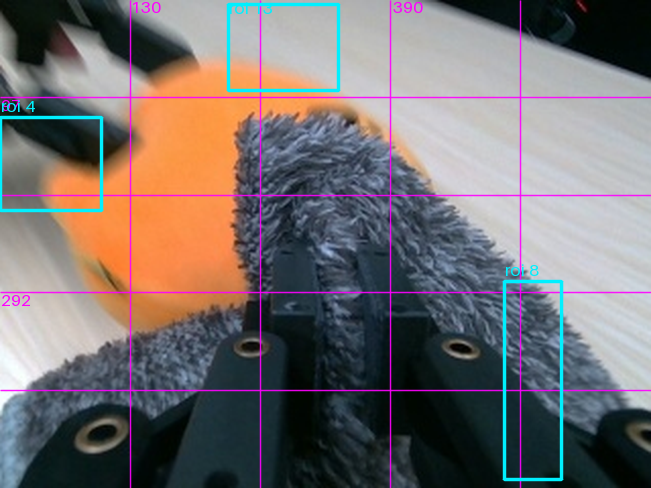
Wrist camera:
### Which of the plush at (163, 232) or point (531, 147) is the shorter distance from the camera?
the plush at (163, 232)

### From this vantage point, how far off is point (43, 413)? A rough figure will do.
8 cm

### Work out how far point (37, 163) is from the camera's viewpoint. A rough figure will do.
27 cm

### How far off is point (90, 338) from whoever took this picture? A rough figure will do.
18 cm

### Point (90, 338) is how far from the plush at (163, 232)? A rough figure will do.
11 cm

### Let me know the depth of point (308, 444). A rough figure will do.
7 cm

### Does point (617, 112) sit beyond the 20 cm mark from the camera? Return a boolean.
true

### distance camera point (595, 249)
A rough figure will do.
26 cm

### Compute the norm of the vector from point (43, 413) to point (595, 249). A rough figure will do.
27 cm

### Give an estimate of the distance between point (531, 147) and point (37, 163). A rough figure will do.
33 cm

